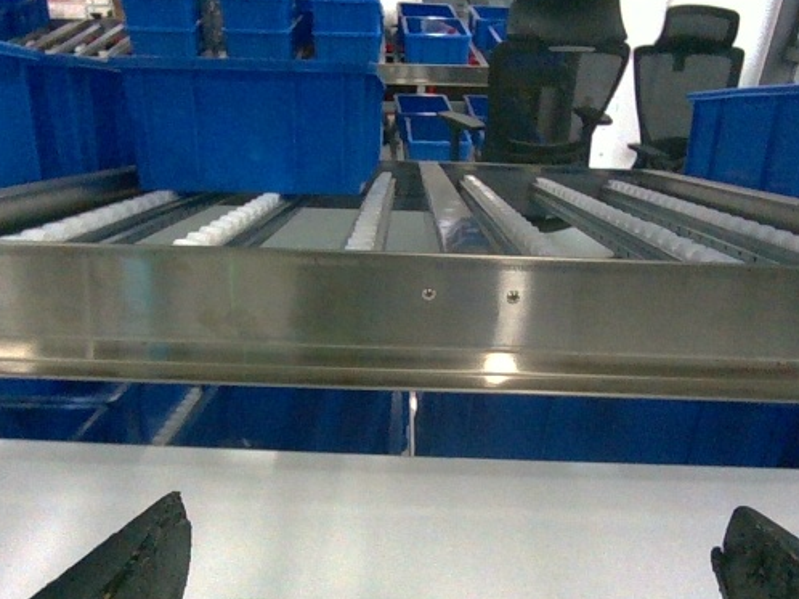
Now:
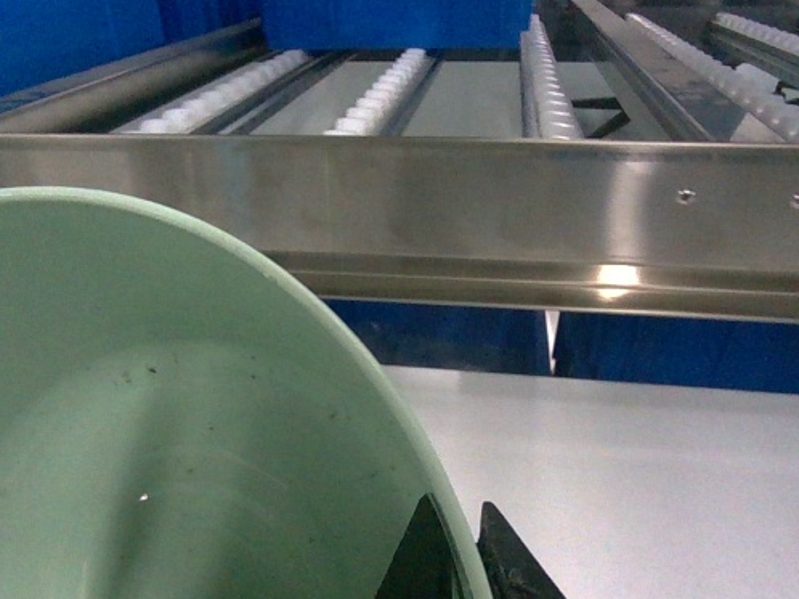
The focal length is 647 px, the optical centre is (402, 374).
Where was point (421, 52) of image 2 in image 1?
[276, 195]
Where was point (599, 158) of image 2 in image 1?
[360, 263]
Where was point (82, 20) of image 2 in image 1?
out of view
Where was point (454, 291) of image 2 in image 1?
[258, 373]
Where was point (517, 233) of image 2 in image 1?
[305, 324]
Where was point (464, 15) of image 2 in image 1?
[313, 168]
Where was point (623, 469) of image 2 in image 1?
[410, 526]
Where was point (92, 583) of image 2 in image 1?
out of view
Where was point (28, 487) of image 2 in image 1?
out of view
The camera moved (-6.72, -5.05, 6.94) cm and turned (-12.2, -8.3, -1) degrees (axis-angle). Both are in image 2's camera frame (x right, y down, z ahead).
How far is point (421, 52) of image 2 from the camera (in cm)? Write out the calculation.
In image 1: (276, 195)
Lens distortion: small
Without the rotation = (276, 195) rotated by (12.2, 8.3, 1) degrees = (369, 38)
Disparity in x = 369 - 421 = -52 px
Pixels from centre = 369 - 402 = -33 px
Depth = (focal length × move right - pixels from centre × move ahead) / disparity = (647 × (-6.72) - (-33) × 6.94) / (-52) = (-4347.84 - (-229.02)) / (-52) = -4118.82 / (-52) = 79.2 cm
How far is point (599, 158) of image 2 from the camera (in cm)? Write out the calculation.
In image 1: (360, 263)
Lens distortion: small
Without the rotation = (360, 263) rotated by (12.2, 8.3, 1) degrees = (458, 113)
Disparity in x = 458 - 599 = -141 px
Pixels from centre = 458 - 402 = 56 px
Depth = (focal length × move right - pixels from centre × move ahead) / disparity = (647 × (-6.72) - 56 × 6.94) / (-141) = (-4347.84 - 388.64) / (-141) = -4736.48 / (-141) = 33.6 cm
